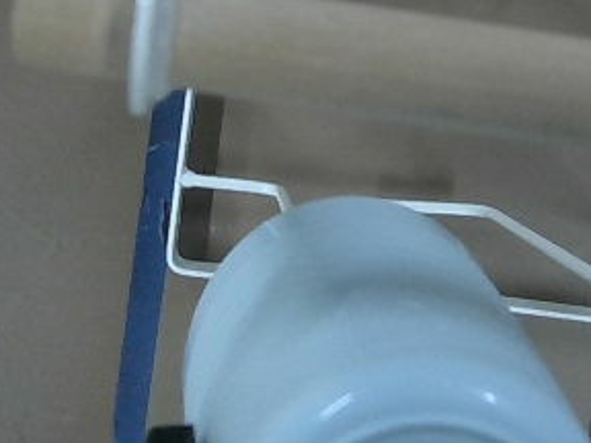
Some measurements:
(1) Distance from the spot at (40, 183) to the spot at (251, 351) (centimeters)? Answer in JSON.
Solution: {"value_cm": 14.9}
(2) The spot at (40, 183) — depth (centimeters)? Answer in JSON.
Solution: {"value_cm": 27.9}
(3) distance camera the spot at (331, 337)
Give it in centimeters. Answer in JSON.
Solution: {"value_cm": 13.9}
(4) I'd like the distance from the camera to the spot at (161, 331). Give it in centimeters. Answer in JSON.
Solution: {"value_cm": 28.8}
